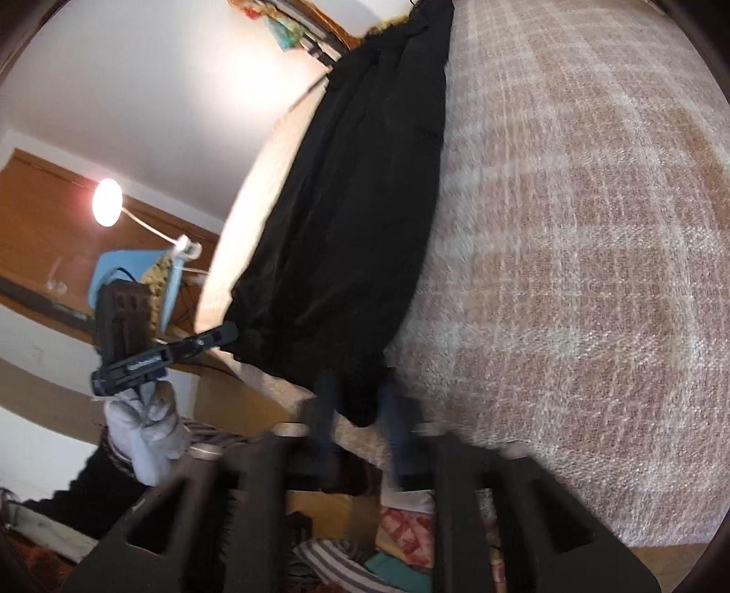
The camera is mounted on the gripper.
estimated 3D distance, point <371, 236> to point <231, 236> = 0.401 m.
viewer distance to point <371, 236> = 0.149 m.
measured depth of point <512, 390> = 0.090 m.
nearest to cam (point <293, 319>|point <487, 177>) = Point <487, 177>.
dist point <487, 177> to point <419, 101> = 0.096 m.
point <231, 236> vs point <419, 101> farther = Point <231, 236>.
